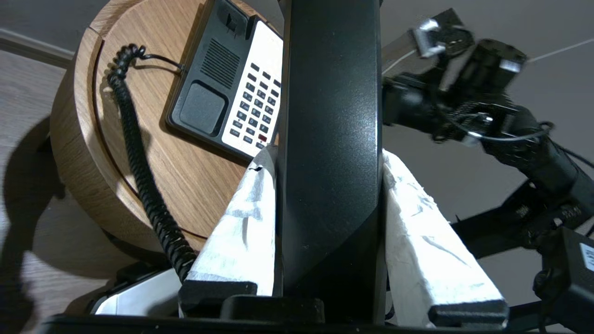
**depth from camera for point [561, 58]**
78.3 cm.

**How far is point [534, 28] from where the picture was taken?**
73.0 cm.

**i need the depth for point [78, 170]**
33.2 cm.

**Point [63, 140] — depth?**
33.3 cm.

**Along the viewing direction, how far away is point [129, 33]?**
35.3 cm.

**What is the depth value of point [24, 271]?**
69.9 cm.

